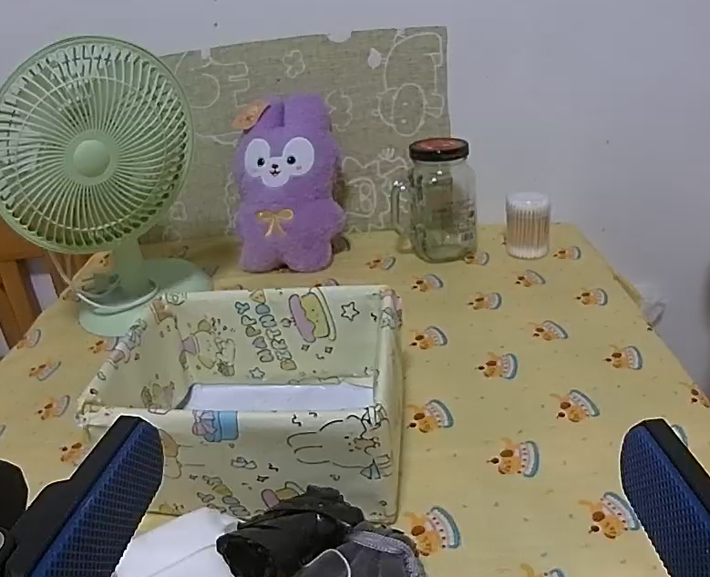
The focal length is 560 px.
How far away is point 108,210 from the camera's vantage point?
1.653 feet

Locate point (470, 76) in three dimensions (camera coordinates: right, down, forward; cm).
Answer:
(15.0, -27.8, 68.9)

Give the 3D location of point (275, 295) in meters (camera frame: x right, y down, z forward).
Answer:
(-0.062, 0.006, 0.436)

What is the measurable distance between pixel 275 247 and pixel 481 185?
0.296 m

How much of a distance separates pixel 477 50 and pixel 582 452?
525 mm

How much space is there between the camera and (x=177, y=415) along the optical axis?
0.305m

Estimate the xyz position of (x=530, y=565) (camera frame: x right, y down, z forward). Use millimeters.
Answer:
(102, 166, 294)

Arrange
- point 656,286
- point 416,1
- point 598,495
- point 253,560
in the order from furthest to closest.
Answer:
1. point 656,286
2. point 416,1
3. point 598,495
4. point 253,560

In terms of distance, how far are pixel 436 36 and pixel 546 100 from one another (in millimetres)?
173

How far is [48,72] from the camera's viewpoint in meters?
0.432

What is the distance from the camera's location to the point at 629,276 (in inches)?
31.76

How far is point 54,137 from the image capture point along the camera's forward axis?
0.456m

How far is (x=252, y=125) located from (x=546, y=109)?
1.289 feet

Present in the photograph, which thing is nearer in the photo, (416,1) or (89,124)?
(89,124)

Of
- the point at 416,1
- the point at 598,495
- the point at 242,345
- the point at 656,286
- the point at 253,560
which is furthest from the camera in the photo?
the point at 656,286

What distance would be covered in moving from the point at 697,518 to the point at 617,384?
1.303 feet

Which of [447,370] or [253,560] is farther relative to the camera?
[447,370]

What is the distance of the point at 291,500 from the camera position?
0.995ft

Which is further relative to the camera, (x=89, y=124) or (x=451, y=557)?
(x=89, y=124)

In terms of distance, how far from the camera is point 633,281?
81.0 cm

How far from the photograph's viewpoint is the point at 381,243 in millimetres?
752

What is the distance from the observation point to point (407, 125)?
72.4 centimetres

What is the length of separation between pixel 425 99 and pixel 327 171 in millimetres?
166
